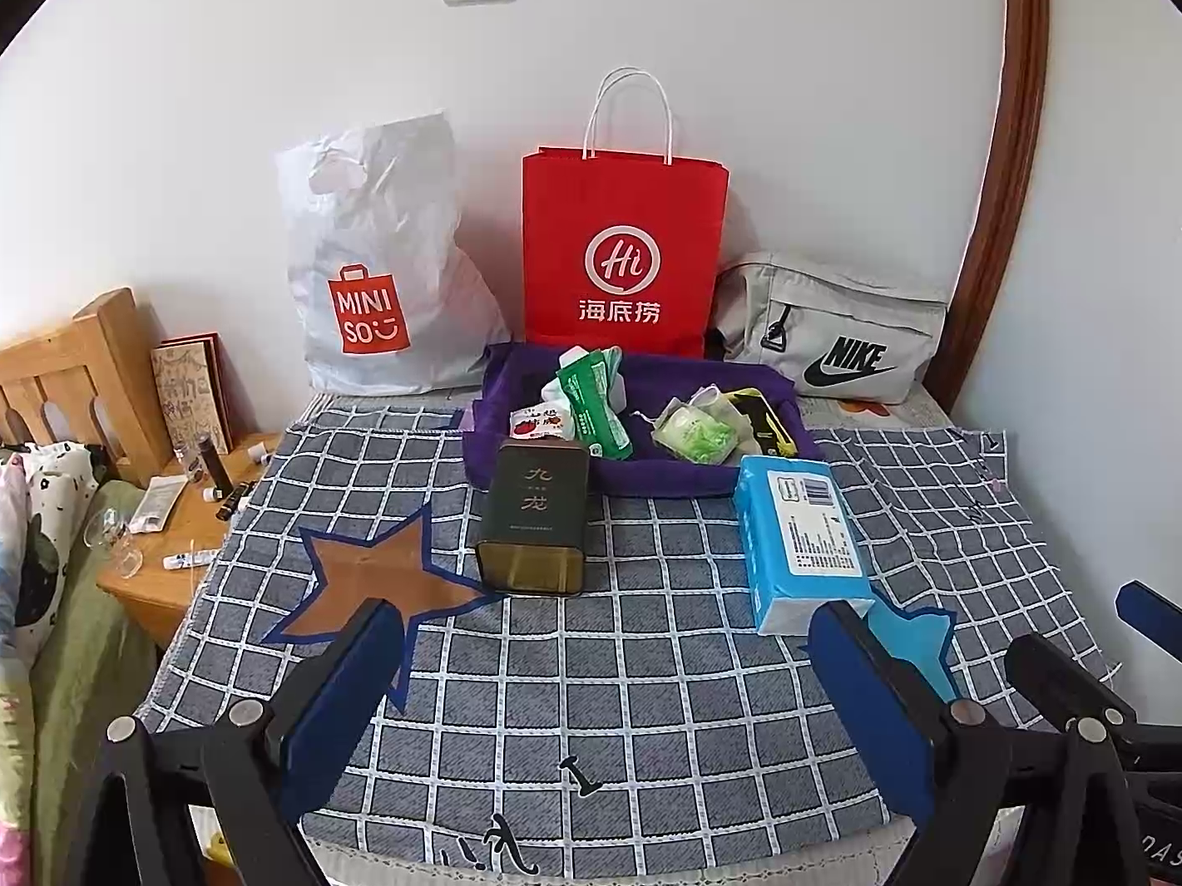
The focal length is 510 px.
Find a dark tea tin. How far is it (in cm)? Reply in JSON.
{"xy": [533, 514], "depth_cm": 37.6}
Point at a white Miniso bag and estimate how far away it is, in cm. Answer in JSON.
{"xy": [374, 265], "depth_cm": 44.5}
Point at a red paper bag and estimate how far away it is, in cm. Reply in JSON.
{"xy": [623, 250], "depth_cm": 54.4}
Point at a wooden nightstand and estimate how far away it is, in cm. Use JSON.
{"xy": [179, 548], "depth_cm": 56.1}
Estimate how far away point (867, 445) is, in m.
0.585
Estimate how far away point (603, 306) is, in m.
0.589
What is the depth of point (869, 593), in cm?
34.6
